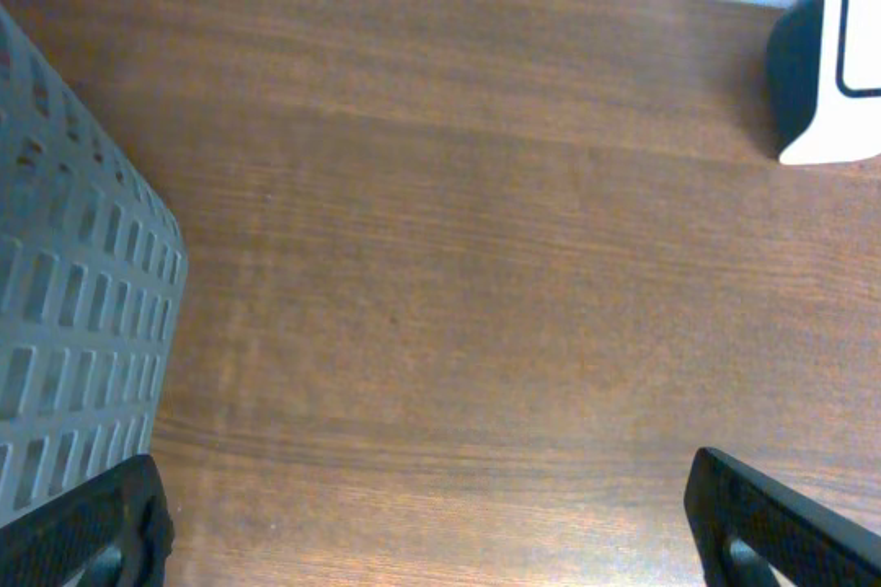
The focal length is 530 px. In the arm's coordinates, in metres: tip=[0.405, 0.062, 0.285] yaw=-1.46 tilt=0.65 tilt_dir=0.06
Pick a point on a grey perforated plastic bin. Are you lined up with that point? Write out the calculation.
Grey perforated plastic bin: at (18, 326)
Going straight down, the gripper lands at: (410, 418)
Gap right in the image ~ -0.153 m
Gap up in the image ~ 0.040 m
Image right, in the arm's axes = (cos(yaw), sin(yaw)) = (cos(-1.46), sin(-1.46)) = (0.111, -0.994)
Image up, in the arm's axes = (-sin(yaw), cos(yaw)) = (0.994, 0.111)
Move = gap right * image right + gap up * image up = -0.153 * (0.111, -0.994) + 0.040 * (0.994, 0.111) = (0.023, 0.157) m
Goal = tip + move = (0.405, 0.062) + (0.023, 0.157) = (0.428, 0.219) m
Distance to move = sqrt(0.023**2 + 0.157**2) = 0.159 m
Lined up (within 0.02 m)? 0.159 >= 0.02, so no
